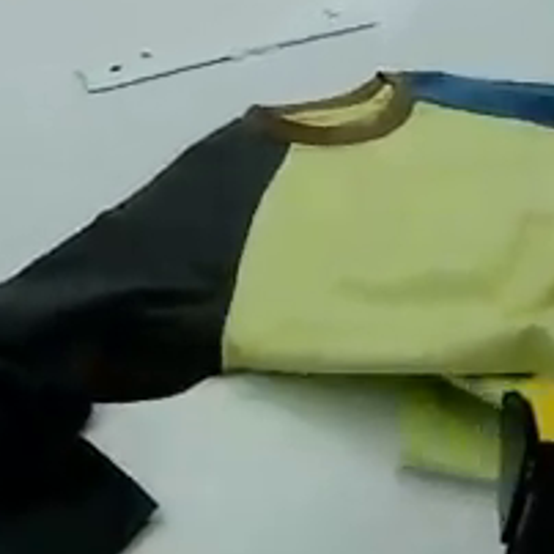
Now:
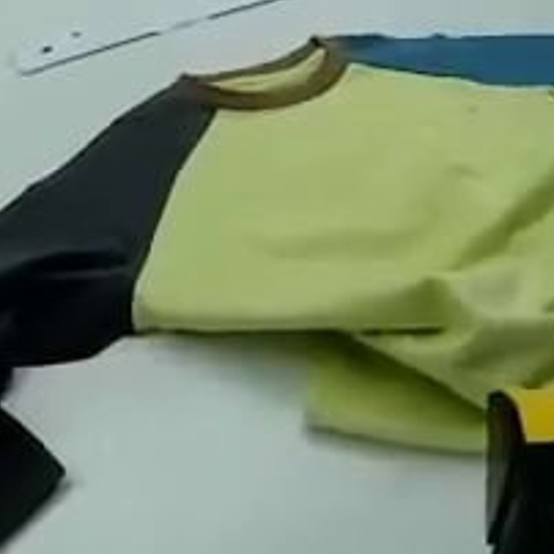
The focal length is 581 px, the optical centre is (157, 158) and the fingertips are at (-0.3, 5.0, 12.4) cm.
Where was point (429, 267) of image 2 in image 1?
[514, 311]
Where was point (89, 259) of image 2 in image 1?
[173, 295]
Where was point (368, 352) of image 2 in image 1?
[466, 397]
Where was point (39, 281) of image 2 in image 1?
[122, 315]
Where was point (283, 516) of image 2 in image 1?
out of view
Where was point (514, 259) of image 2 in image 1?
out of view
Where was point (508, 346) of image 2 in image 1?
out of view
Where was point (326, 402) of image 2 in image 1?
[421, 448]
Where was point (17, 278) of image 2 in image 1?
[97, 310]
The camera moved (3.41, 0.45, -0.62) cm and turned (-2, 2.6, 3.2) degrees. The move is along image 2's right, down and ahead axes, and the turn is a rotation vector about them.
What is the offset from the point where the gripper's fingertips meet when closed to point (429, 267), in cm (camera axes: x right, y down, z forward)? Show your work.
Match in image 1: (514, 311)
Lens distortion: too large to triangulate
Depth ≈ 26.1 cm
Right of the camera ≈ 13.4 cm
Down from the camera ≈ 5.4 cm
Offset = (right, down, depth) − fingertips = (13.4, 5.4, 26.1) − (-0.3, 5.0, 12.4) = (13.7, 0.4, 13.7) cm
Would closing now pinch that exact spot? no
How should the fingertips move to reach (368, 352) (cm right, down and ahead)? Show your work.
Match in image 1: (466, 397)
Lens distortion: too large to triangulate
Depth ≈ 22.3 cm
Right of the camera ≈ 8.9 cm
Down from the camera ≈ 8.1 cm
Offset = (right, down, depth) − fingertips = (8.9, 8.1, 22.3) − (-0.3, 5.0, 12.4) = (9.2, 3.1, 9.9) cm
Would closing now pinch that exact spot? no
